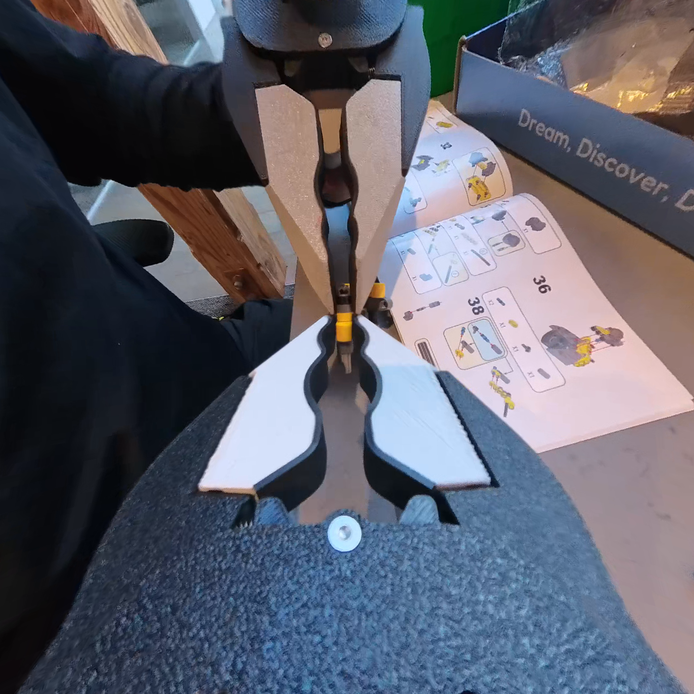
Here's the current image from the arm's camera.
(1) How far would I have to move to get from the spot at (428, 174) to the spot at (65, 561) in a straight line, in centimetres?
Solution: around 35.4 centimetres
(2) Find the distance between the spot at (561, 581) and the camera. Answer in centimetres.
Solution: around 4.9 centimetres
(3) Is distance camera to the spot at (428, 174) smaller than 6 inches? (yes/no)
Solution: no
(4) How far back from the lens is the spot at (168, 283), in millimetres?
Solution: around 1376 millimetres
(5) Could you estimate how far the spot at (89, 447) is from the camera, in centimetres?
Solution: around 17.1 centimetres
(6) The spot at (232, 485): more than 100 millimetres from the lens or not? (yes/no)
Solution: no
